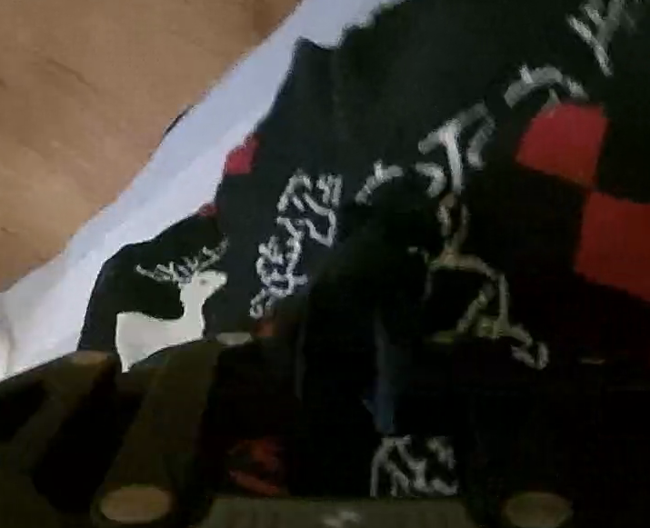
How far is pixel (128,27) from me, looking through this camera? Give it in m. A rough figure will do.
0.29 meters.

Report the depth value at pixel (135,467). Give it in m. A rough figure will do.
0.07 meters.

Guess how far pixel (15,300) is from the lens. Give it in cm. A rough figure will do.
50 centimeters.

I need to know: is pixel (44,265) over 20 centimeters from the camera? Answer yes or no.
Yes.

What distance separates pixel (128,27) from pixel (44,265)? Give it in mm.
246 millimeters.

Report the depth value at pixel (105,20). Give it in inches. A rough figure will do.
11 inches.

